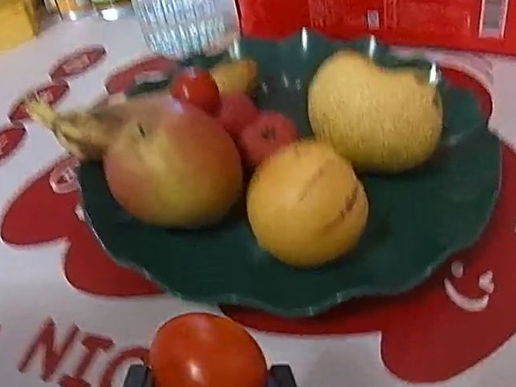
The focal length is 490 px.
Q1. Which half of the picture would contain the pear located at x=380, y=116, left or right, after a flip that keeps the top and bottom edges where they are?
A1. Left.

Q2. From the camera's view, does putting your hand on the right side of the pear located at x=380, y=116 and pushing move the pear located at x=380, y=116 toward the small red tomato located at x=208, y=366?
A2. Yes.

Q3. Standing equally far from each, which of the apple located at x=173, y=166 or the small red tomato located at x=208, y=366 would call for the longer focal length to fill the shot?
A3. The small red tomato.

